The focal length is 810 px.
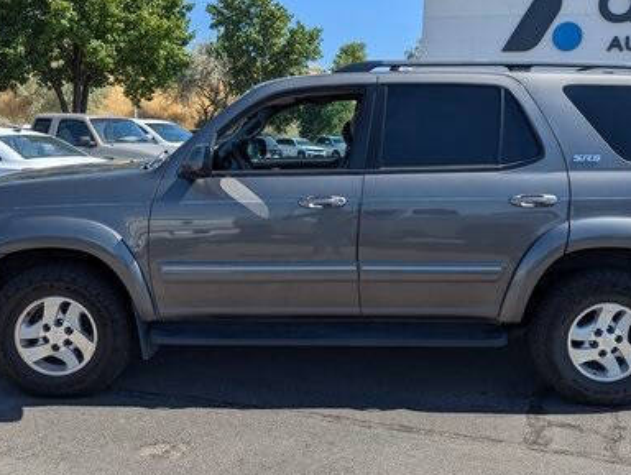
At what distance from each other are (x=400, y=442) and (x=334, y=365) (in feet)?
4.21

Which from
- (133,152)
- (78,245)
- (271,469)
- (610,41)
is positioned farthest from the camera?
(610,41)

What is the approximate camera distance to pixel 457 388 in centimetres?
495

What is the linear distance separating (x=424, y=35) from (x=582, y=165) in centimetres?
2222

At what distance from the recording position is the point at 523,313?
4632mm

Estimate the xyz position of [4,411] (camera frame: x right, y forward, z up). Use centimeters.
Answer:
(-172, 461, -96)

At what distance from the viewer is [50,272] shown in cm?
470

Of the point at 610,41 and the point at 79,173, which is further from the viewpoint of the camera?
the point at 610,41

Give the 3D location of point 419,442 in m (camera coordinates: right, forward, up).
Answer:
(0.53, 4.16, -1.04)

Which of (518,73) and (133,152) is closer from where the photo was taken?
(518,73)

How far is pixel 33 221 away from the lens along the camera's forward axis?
461 centimetres

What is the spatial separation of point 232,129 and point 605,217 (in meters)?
2.17

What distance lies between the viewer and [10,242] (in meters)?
4.62

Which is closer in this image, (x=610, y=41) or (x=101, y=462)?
(x=101, y=462)

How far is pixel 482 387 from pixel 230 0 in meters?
37.7

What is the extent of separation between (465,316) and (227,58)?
125ft

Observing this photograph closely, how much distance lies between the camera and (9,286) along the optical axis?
472 cm

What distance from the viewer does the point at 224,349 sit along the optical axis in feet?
18.8

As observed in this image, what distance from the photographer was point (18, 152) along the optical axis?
35.9ft

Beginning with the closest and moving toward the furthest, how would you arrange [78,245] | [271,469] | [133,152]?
[271,469], [78,245], [133,152]

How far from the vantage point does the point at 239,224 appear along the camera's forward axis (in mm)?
4538

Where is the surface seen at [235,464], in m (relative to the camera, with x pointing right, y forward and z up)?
(-0.38, 3.92, -1.08)

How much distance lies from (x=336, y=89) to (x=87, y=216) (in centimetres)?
158
